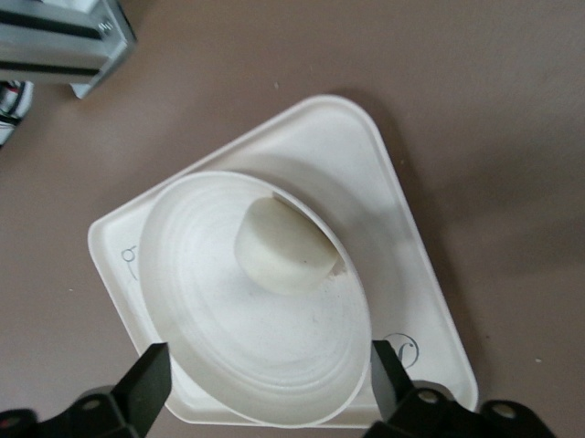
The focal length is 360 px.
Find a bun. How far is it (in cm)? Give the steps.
Pixel: (284, 247)
Edges: (243, 219), (321, 282)
Size in the image = √((321 − 243)² + (282 − 219)²) = 100 px
Real size ≈ 6.2 cm
Depth = focal length × real size / size in the image = 360 × 6.2 / 100 = 22.3 cm
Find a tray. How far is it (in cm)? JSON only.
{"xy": [366, 155], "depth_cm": 20.7}
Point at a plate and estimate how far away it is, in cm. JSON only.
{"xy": [229, 319], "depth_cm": 29.8}
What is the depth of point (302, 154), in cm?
22.5
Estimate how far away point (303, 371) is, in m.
0.28
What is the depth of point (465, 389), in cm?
21.6
